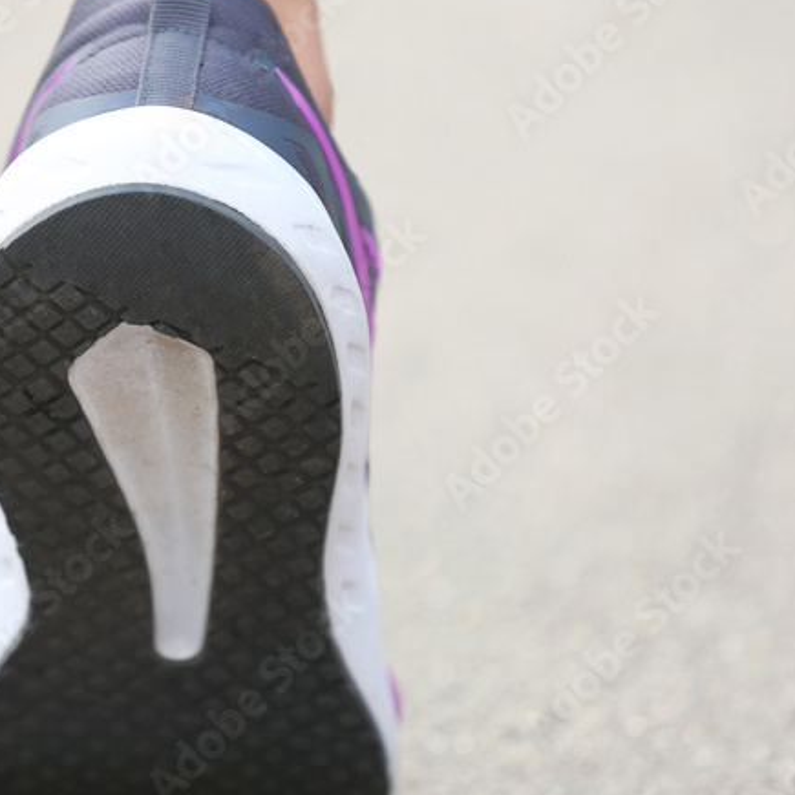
**How far apart are the black rubber outsole at <94, 554> and the shoe with visible sole at <167, 430> in real space, point to point?
A) 3.4cm B) 10.9cm C) 5.0cm D) 7.4cm**
A) 3.4cm

**How far is the white midsole at <322, 271> from where the picture was taken?
A) 80.2cm B) 49.0cm C) 18.3cm D) 29.9cm**
B) 49.0cm

**Range to the shoe with visible sole at <167, 430>?
A) 239.4cm B) 110.3cm C) 50.9cm**
C) 50.9cm

**depth from camera for the black rubber outsole at <94, 554>
A) 27.6cm B) 7.6cm C) 14.5cm D) 52.7cm**
D) 52.7cm

**distance from camera to the spot at pixel <158, 752>?
A) 55.9cm B) 110.5cm C) 39.7cm D) 78.6cm**
A) 55.9cm

**Please compute the straight-line distance between the spot at pixel <777, 753> and the white midsole at <322, 271>.
A) 30.7cm B) 20.0cm**
B) 20.0cm

**Camera distance of the spot at pixel <777, 753>?
A) 130.3cm B) 61.7cm C) 29.2cm D) 13.8cm**
B) 61.7cm

